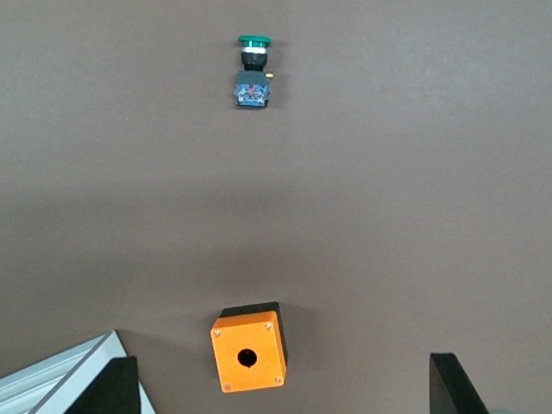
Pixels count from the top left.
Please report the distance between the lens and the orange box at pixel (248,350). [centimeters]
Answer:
58.0 centimeters or so.
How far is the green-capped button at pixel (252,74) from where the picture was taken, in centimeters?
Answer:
About 55.0 centimeters.
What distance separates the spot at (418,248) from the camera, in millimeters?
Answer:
It's roughly 590 millimeters from the lens.
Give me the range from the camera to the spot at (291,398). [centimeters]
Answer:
The camera is 64.3 centimeters from the spot at (291,398).
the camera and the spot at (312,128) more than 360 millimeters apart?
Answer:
Yes
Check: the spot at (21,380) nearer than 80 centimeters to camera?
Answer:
Yes
